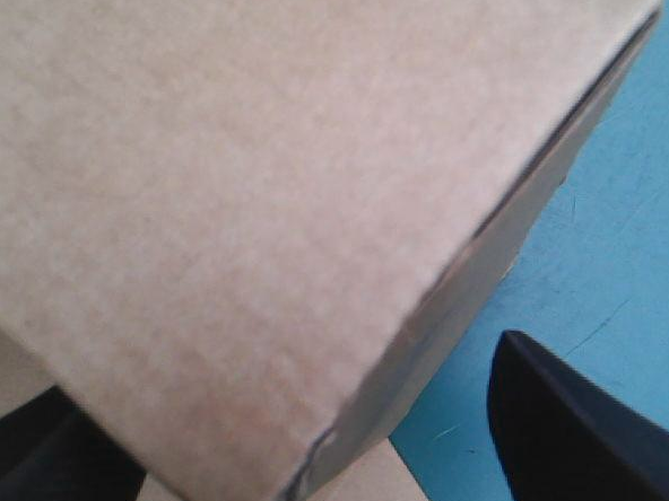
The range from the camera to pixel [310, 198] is 7.2 cm.
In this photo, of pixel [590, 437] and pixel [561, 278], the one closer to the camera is pixel [590, 437].
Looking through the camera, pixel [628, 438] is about 8.2 cm away.
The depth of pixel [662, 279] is 25.8 cm.
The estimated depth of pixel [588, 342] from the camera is 25.7 cm.
